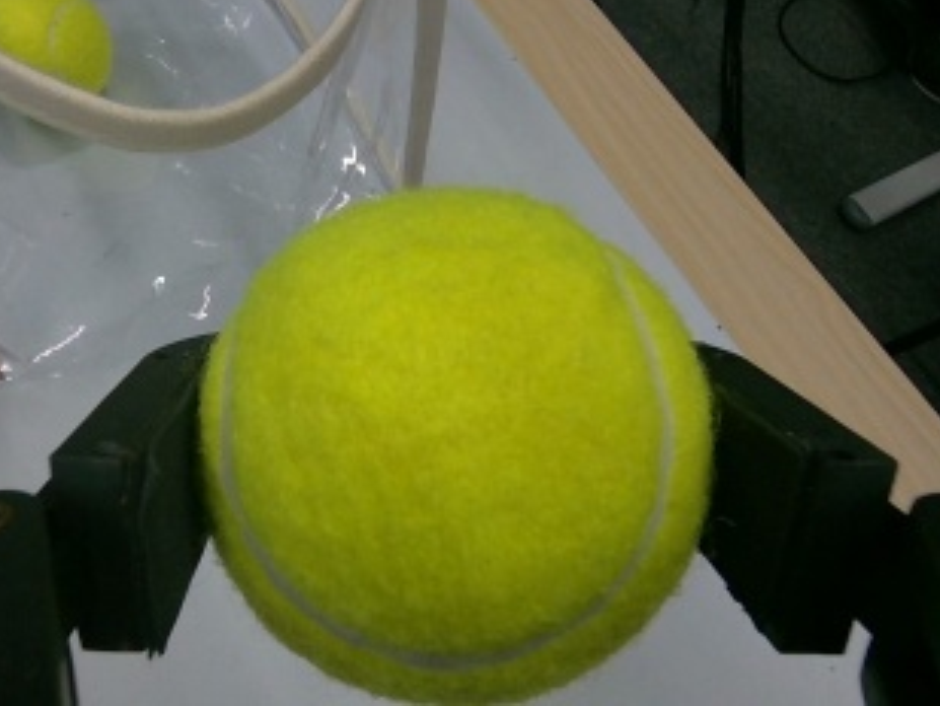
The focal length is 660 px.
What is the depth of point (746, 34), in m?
1.369
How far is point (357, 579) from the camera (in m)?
0.068
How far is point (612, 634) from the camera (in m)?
0.072
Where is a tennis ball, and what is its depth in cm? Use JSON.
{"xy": [457, 397], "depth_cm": 6.8}
